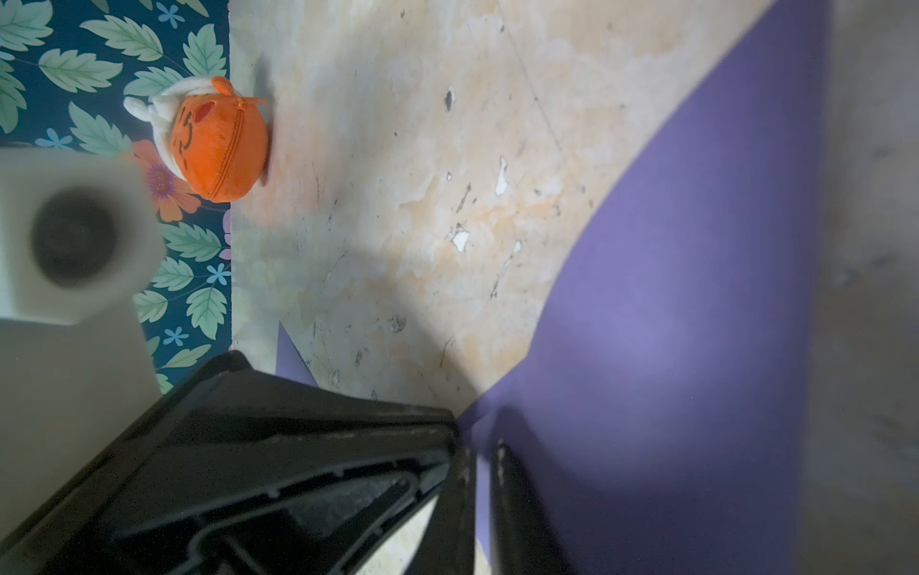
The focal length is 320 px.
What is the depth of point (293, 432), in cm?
9.1
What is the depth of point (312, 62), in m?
0.185
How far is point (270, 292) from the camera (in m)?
0.257
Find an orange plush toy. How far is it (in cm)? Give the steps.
Pixel: (208, 124)
Endpoints: (179, 81), (252, 186)
Span in the image = √((252 - 179)² + (186 - 81)²) = 128 px
Actual span ≈ 10.0 cm
Depth = focal length × actual span / span in the image = 320 × 10.0 / 128 = 25.0 cm
